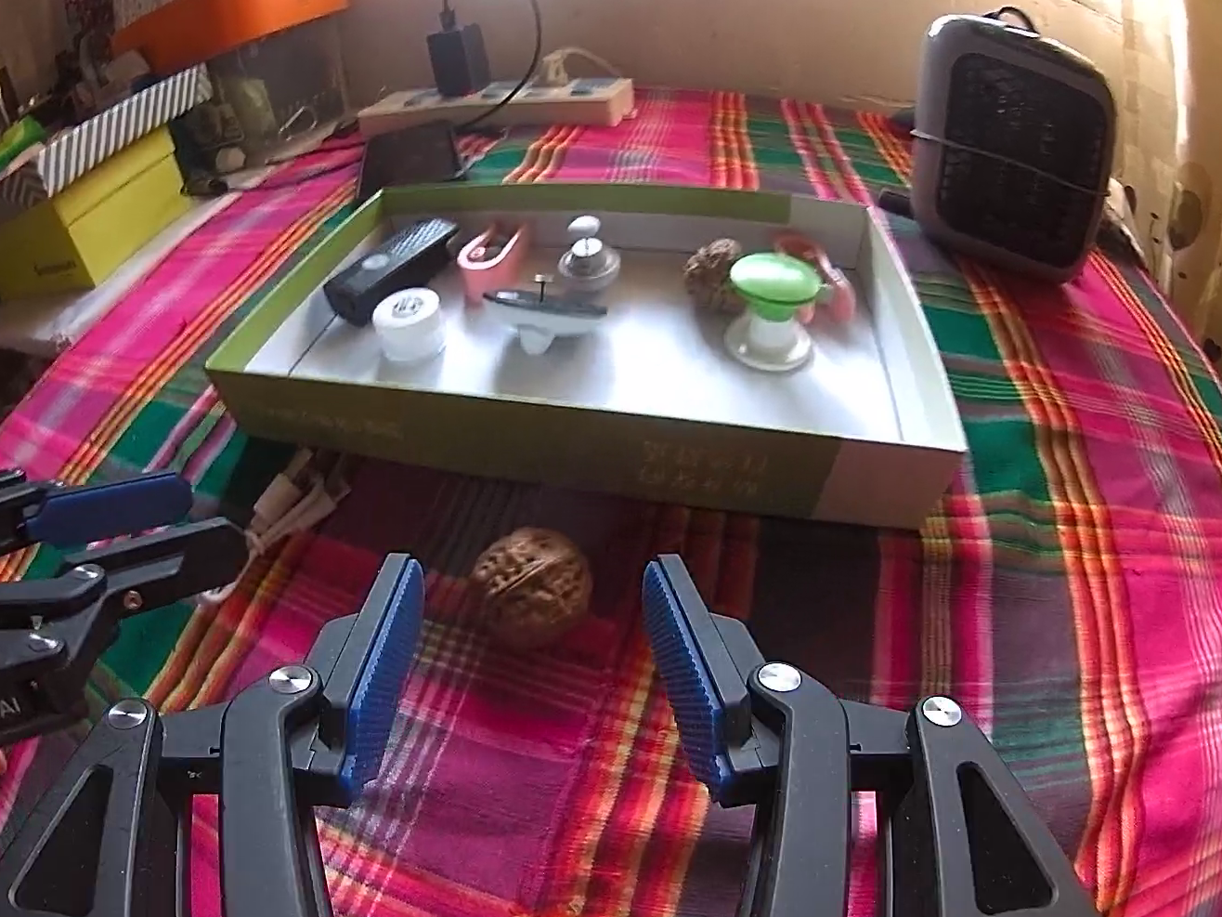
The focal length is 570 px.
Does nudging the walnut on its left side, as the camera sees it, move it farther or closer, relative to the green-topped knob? closer
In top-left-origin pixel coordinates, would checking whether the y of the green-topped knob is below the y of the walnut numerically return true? yes
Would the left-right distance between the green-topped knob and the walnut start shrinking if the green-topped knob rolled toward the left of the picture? yes
